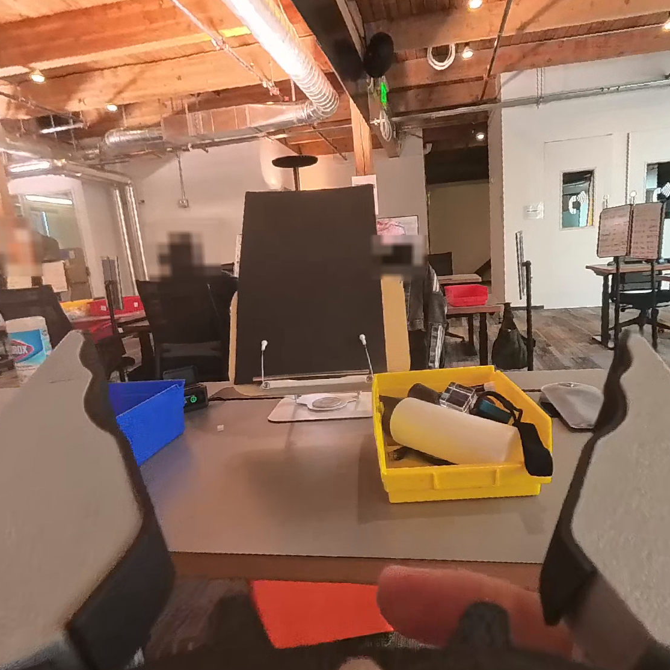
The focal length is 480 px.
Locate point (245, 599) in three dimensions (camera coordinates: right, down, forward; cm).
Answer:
(-1.1, 3.4, 6.0)

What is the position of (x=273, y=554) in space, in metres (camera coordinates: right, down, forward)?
(-0.065, 0.240, 0.519)

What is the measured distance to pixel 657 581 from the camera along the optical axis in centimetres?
6.1

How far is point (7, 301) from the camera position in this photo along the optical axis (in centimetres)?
287.0

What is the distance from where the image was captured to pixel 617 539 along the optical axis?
2.61 inches

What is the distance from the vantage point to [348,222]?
1034 millimetres

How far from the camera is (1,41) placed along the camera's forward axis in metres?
4.90

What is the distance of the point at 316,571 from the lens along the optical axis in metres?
0.51

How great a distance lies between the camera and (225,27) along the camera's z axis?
445.9 cm

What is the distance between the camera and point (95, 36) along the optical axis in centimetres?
470.6

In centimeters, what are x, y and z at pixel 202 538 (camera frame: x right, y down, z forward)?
(-15.3, 24.2, 56.7)

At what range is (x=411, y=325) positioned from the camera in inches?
98.45

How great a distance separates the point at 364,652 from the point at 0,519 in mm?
57
